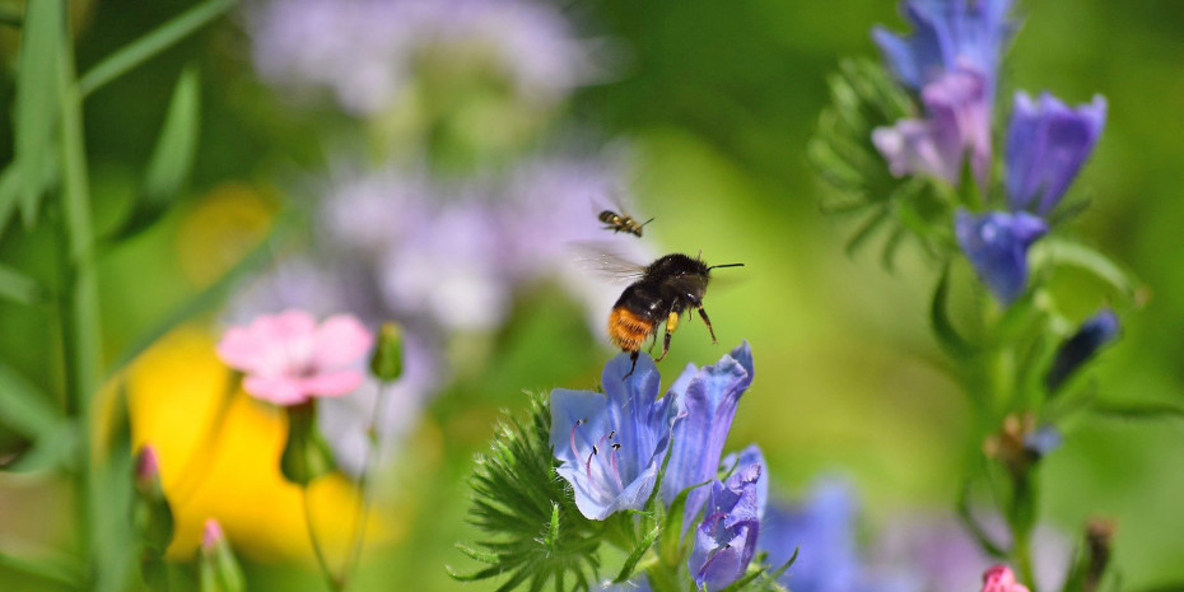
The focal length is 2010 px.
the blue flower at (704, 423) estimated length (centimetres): 2
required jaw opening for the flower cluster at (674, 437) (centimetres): 3
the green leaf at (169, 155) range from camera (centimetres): 30
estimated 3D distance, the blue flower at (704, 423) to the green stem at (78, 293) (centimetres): 10
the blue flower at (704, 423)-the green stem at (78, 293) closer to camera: blue flower
